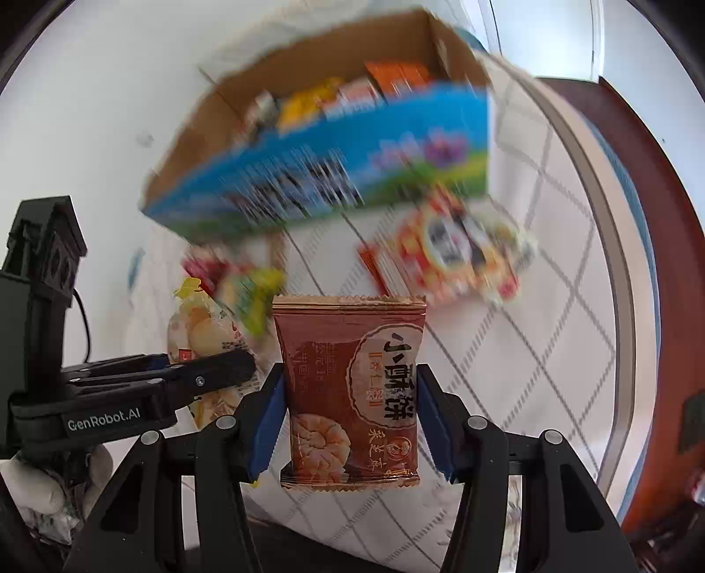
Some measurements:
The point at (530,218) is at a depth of 20.9 cm.
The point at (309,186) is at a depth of 24.2 cm.
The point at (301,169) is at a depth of 21.6 cm.
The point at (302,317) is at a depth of 10.8 cm.
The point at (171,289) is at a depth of 44.9 cm.
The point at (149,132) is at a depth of 87.8 cm.
